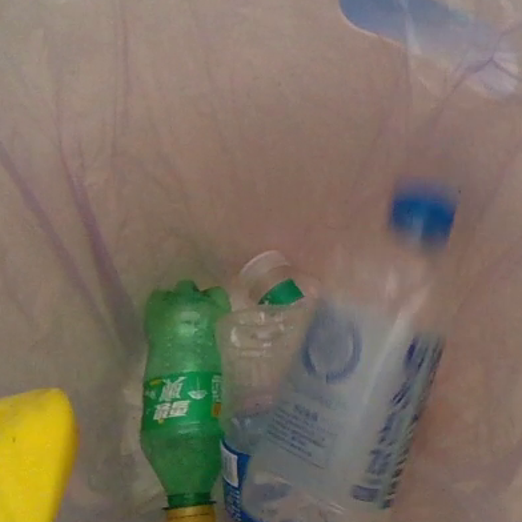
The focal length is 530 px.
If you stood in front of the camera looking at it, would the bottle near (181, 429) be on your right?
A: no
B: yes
B
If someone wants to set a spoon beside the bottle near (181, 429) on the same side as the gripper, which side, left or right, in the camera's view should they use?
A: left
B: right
B
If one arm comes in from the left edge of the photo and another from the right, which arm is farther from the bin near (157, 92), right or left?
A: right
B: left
A
